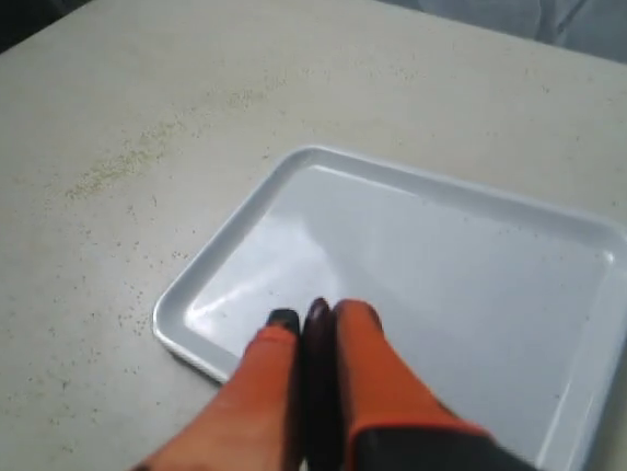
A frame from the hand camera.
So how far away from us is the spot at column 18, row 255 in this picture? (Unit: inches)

18

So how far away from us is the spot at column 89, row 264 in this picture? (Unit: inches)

17

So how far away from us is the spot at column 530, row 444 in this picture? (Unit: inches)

11

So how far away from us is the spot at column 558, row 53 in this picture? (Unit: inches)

18

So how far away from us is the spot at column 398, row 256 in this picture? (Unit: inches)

14

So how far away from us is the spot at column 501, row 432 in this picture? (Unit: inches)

11

